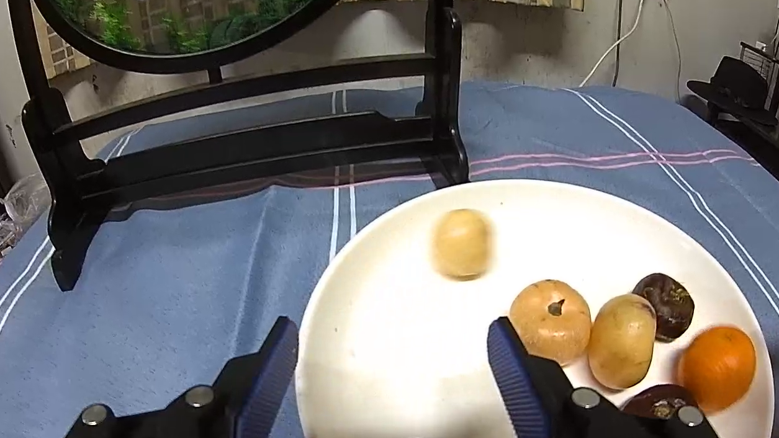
depth to the white oval ceramic plate located at (392, 363):
17.9 cm.
the pale yellow-brown round fruit located at (461, 237) depth value:
20.8 cm.
the pale yellow-brown round fruit located at (461, 237) width estimate:
3.4 cm.
